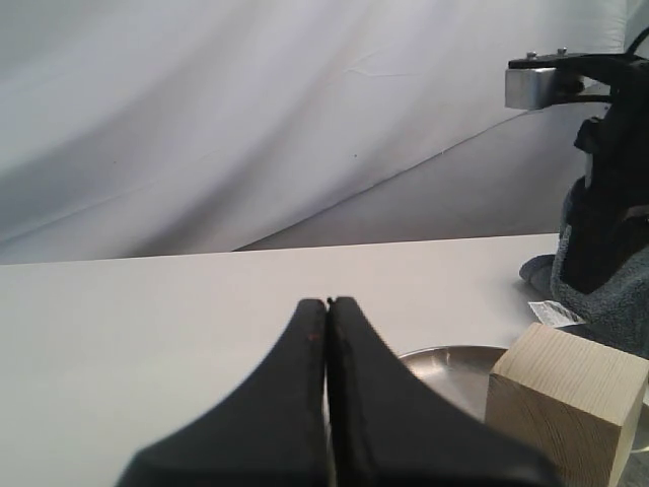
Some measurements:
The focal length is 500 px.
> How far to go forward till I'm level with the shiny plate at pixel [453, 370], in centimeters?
20.3
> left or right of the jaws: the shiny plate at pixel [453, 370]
right
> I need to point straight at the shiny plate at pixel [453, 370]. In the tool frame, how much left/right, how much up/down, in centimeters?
9.4 to the right / 15.8 down
